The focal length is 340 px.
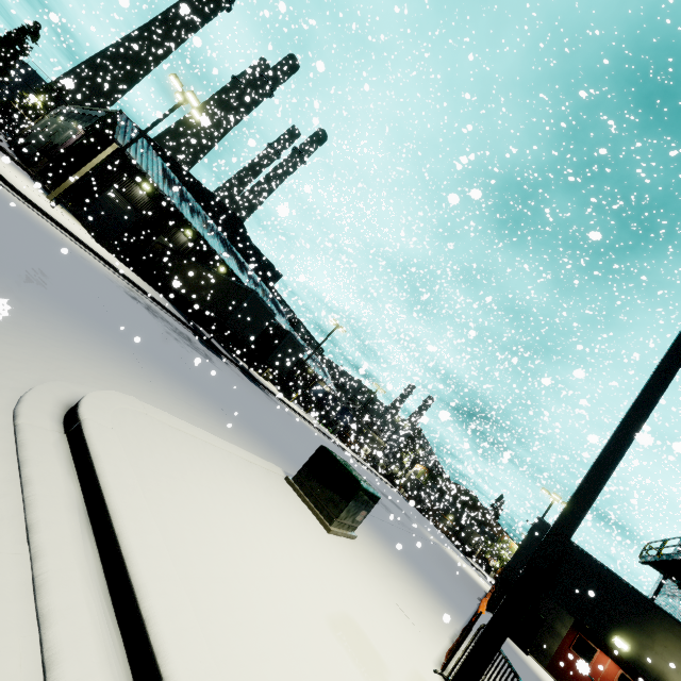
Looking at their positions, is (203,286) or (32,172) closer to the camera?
(203,286)

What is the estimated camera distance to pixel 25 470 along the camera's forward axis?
2.57m

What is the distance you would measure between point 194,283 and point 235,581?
24369mm

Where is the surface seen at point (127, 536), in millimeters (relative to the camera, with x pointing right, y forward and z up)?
(-1520, 2426, -1399)

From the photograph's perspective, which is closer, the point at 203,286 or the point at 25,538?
the point at 25,538

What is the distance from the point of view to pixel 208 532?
3332 mm

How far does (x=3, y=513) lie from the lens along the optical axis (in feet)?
7.30

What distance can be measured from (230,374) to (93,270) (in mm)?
8193

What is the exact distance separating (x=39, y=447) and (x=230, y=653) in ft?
7.30

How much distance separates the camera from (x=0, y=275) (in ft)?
18.5

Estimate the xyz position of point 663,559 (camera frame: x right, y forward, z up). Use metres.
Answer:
(16.20, 17.08, -10.97)

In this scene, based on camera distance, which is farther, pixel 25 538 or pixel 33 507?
pixel 33 507

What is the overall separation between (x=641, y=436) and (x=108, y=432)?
4326 mm

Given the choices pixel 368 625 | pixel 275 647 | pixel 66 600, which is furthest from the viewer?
pixel 368 625

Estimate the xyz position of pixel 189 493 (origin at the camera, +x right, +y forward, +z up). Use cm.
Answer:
(-163, 369, -165)

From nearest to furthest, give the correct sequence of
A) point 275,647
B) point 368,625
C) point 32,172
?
point 275,647 < point 368,625 < point 32,172

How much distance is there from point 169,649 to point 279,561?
2.15 metres

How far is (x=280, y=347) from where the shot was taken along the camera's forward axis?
25.2 m

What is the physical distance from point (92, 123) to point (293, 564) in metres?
35.9

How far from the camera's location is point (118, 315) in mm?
9852

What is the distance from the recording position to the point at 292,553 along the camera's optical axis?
4.40m

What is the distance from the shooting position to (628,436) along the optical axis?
373cm

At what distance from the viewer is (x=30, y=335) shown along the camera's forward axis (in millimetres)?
4617
